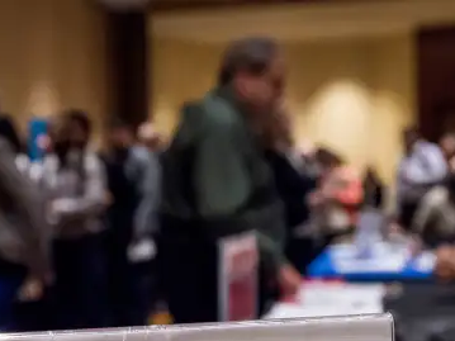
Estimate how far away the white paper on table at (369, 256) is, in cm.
381.8
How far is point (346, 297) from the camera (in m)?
2.656
